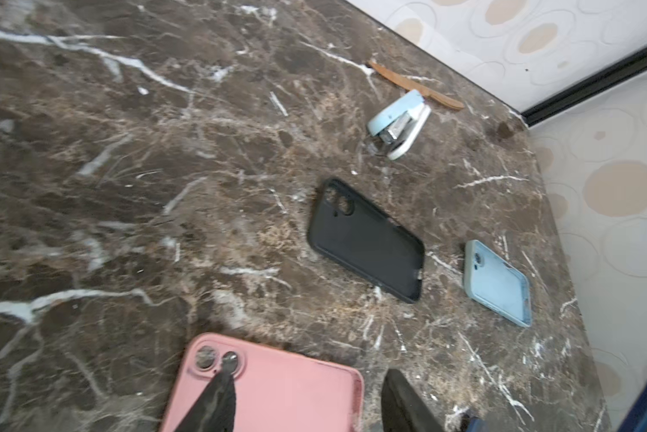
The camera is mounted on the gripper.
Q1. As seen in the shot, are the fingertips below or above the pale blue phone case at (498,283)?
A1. below

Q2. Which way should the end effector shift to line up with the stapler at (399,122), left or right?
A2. right

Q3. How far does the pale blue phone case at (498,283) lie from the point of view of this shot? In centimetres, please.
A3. 41.1

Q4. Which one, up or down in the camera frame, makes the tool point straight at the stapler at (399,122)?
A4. up

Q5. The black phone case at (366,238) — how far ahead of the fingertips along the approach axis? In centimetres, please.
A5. 19.8

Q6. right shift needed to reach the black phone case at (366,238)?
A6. yes

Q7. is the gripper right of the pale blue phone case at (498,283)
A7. no

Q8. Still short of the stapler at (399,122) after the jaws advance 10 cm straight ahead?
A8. yes

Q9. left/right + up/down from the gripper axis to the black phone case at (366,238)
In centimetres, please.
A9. right by 6.5, down by 5.9

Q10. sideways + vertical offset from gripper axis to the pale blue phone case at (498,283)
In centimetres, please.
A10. right by 27.7, down by 16.8

